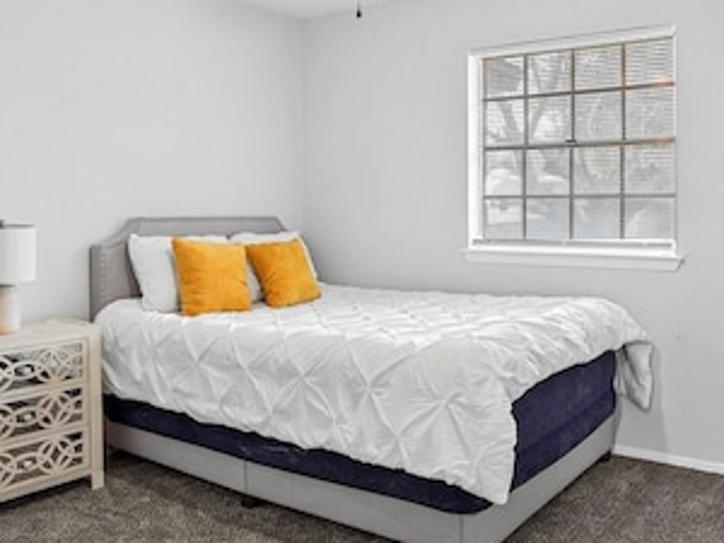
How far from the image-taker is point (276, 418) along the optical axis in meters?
2.92

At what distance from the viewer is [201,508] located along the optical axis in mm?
3193

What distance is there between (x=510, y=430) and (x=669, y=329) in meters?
1.62

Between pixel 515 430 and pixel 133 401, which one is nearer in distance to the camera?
pixel 515 430

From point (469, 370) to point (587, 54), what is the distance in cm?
226

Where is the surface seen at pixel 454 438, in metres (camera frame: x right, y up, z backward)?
(0.30, -0.53, -2.47)

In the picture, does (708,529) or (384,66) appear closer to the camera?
(708,529)

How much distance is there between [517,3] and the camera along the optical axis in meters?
4.02

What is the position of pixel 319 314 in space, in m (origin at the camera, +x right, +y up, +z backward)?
(-0.19, -0.19, -3.52)

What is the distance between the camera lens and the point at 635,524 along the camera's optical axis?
2.99 meters

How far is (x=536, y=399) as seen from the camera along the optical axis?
9.04ft

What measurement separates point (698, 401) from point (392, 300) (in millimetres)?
1569

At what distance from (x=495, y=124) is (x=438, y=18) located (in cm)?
71

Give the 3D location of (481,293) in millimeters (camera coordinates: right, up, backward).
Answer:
(675, -114, -4243)

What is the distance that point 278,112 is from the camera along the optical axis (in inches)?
190

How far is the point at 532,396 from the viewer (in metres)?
2.72

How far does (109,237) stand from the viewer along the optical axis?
12.8ft

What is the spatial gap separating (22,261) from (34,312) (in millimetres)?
587

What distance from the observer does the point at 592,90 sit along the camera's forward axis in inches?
155

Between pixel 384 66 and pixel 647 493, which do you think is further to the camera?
pixel 384 66

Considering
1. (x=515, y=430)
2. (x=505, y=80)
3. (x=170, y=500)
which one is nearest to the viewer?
(x=515, y=430)

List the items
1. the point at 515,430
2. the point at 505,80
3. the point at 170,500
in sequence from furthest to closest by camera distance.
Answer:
the point at 505,80 > the point at 170,500 > the point at 515,430

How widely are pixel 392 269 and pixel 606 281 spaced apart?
1.33 metres
